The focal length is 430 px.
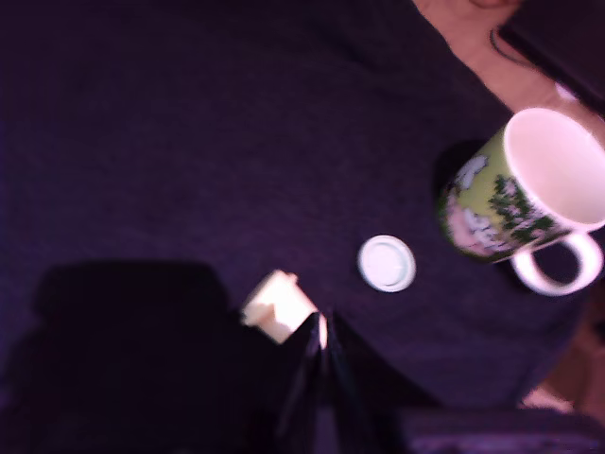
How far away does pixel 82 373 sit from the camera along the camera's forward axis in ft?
0.671

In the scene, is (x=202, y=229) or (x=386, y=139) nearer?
(x=202, y=229)

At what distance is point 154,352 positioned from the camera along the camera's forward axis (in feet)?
0.713

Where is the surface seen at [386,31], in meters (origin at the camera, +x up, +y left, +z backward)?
(0.163, -0.066, -0.350)

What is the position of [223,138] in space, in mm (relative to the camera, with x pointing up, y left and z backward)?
(60, 54, -280)

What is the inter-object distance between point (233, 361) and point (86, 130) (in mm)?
160

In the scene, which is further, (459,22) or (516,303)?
(459,22)

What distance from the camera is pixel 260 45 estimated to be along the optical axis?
31.7 centimetres

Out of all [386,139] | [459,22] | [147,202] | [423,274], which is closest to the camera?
[147,202]

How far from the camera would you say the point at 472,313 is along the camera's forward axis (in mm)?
283

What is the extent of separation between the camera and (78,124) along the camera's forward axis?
253 mm

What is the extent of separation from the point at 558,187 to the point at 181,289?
0.825 feet

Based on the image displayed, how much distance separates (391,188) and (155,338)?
183 mm

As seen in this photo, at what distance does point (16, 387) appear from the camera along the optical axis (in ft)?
0.638

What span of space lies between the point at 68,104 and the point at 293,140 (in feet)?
0.457

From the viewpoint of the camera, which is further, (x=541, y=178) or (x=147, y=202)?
(x=541, y=178)

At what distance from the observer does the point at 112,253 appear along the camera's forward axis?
23.0 cm

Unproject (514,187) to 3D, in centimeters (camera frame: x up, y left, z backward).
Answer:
(2.4, -11.7, -23.9)

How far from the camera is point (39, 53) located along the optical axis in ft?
0.857

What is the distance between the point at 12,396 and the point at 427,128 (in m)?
0.310

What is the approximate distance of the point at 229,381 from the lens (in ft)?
0.729

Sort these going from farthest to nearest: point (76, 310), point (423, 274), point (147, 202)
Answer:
point (423, 274) → point (147, 202) → point (76, 310)

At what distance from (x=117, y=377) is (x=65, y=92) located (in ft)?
0.562
